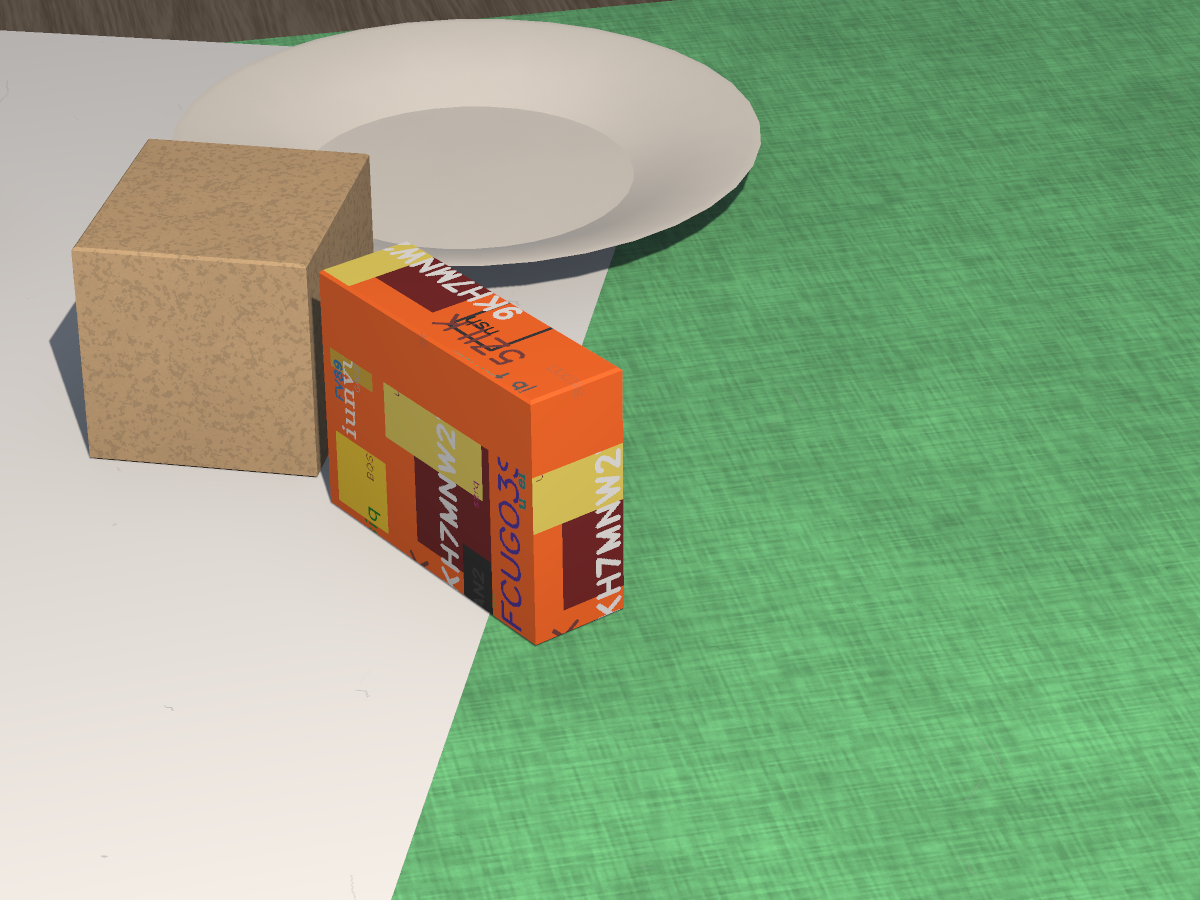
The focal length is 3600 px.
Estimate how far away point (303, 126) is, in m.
1.173
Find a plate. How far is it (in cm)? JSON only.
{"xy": [498, 132], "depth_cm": 117.7}
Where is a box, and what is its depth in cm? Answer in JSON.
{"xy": [215, 304], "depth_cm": 96.8}
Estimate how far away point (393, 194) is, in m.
1.137
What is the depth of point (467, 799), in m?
0.857
